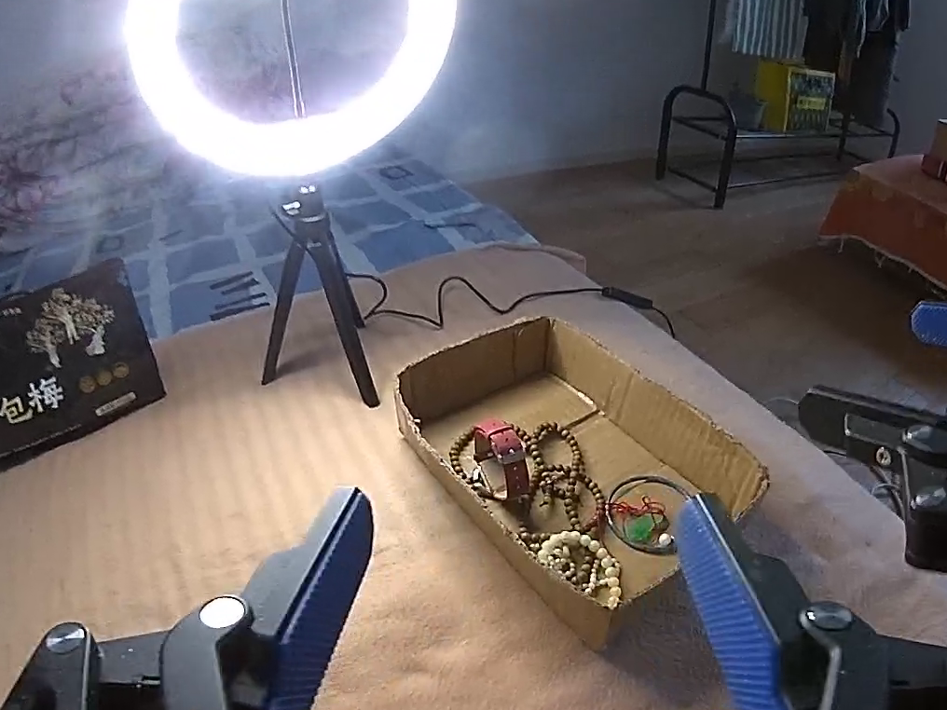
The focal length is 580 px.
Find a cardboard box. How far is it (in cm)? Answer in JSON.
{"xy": [530, 372], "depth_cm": 54.3}
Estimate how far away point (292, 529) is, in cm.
39.4
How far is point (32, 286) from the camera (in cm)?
71.4
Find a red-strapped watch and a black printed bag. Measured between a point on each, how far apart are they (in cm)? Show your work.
Red-strapped watch: pixel (500, 452), depth ≈ 38.9 cm
Black printed bag: pixel (49, 363), depth ≈ 41.1 cm
Gap in the image plane ≈ 43.8 cm
Depth gap = 41.1 - 38.9 = 2.2 cm
Total distance = √(gap in the image plane² + depth gap²) = √(43.8² + 2.2²) = 43.9 cm
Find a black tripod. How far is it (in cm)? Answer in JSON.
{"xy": [308, 216], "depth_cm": 46.5}
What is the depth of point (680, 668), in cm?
31.5
